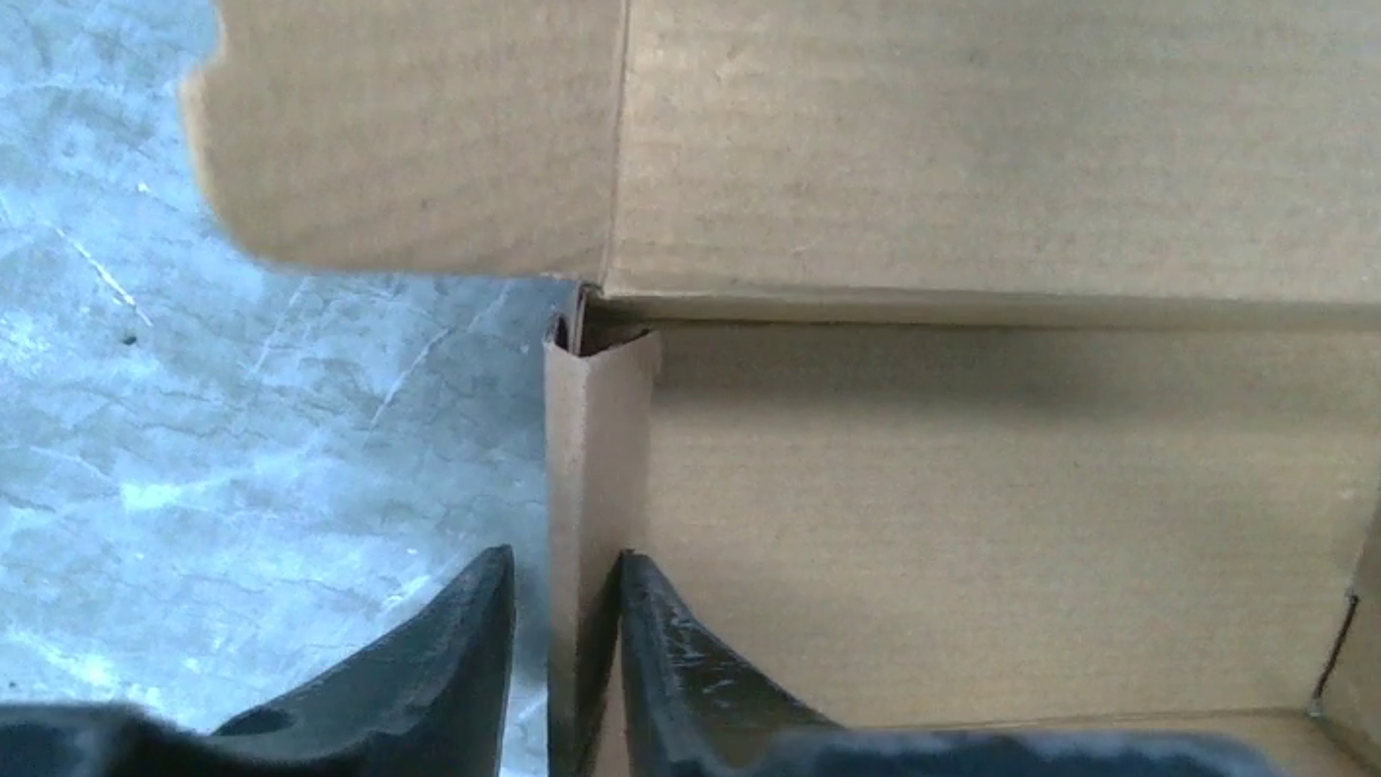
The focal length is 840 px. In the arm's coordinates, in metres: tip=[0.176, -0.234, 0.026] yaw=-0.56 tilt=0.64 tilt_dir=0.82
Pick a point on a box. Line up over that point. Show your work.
Box: at (984, 347)
Where the gripper would land: (567, 567)
Offset right in the picture: about 0.080 m
Offset up in the picture: about 0.037 m
Picture right, in the arm's axes = (cos(yaw), sin(yaw)) = (cos(-0.56), sin(-0.56)) = (0.847, -0.531)
Picture up, in the arm's axes = (-sin(yaw), cos(yaw)) = (0.531, 0.847)
Move = offset right * picture right + offset up * picture up = 0.080 * (0.847, -0.531) + 0.037 * (0.531, 0.847) = (0.087, -0.011) m
Goal = tip + move = (0.176, -0.234) + (0.087, -0.011) = (0.263, -0.245) m
Length of the move = sqrt(0.087^2 + (-0.011)^2) = 0.088 m
Lined up to begin with (within 0.02 m)? 0.088 >= 0.02, so no
